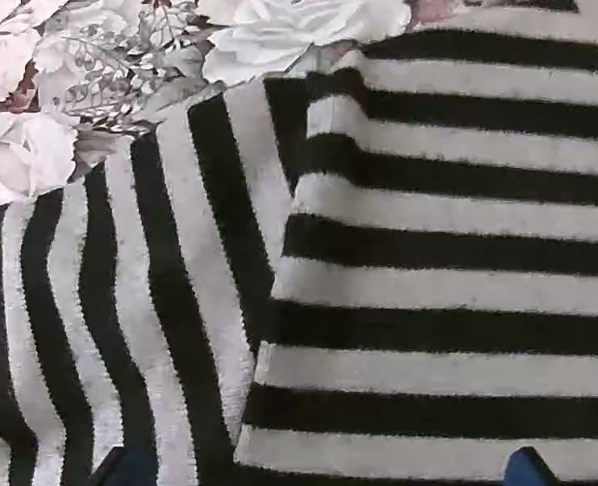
How far does the camera sit from pixel (167, 416)? Measure in millimeters. Roughly is fine. 152 millimetres
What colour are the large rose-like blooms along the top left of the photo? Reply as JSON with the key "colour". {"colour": "white"}
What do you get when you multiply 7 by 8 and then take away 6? The result is 50.
what depth is the spot at (137, 5) at
Measure in millimeters. Roughly is fine. 237 millimetres
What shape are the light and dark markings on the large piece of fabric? They are long parallel bands, some of them slightly wavy.
What's the distance from my viewpoint to pixel (308, 214)? Measure in millimeters. Roughly is fine. 159 millimetres
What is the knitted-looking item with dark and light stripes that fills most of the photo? A striped garment
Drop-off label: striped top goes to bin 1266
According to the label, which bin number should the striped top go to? The striped top should go to bin 1266.
